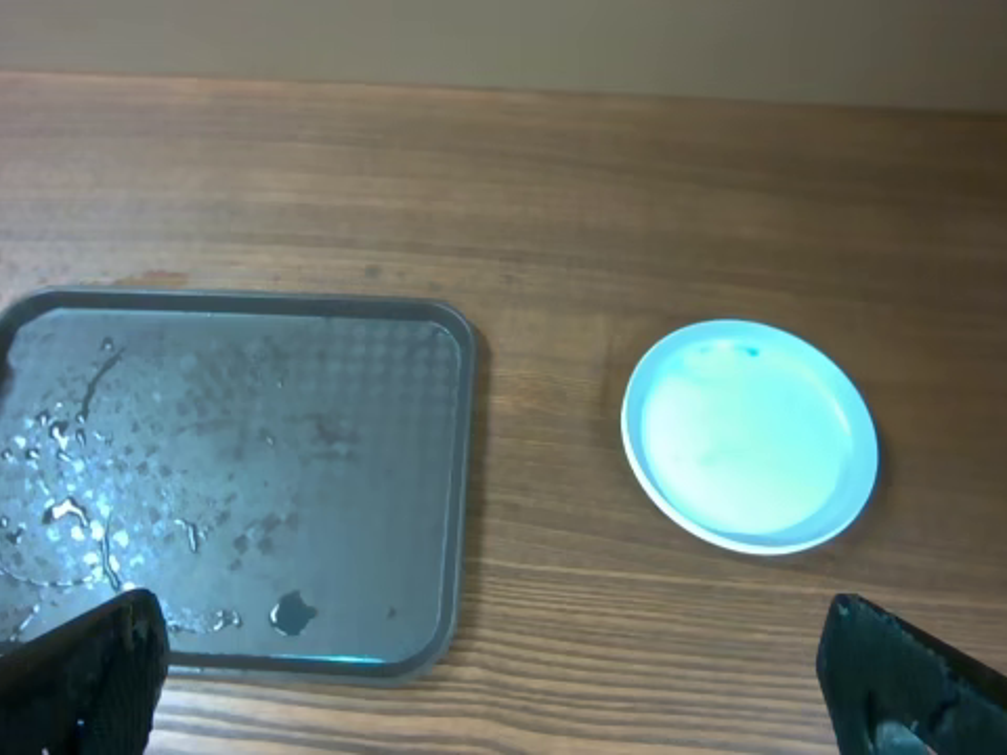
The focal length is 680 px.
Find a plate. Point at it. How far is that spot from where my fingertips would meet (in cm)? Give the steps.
Where the fingertips would meet: at (491, 625), depth ~ 9.5 cm
Plate: at (747, 433), depth ~ 52.6 cm
Ahead = object depth - fingertip depth = 52.6 - 9.5 = 43.1 cm
Right of the fingertips ~ 19.7 cm
Down from the fingertips ~ 1.0 cm
Straight-line distance = sqrt(ahead**2 + right**2 + down**2) = sqrt(43.1**2 + 19.7**2 + 1.0**2) = 47.4 cm
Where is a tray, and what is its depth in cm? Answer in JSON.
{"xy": [202, 441], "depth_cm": 52.6}
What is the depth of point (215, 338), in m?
0.572
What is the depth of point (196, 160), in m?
0.684
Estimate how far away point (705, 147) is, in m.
0.693
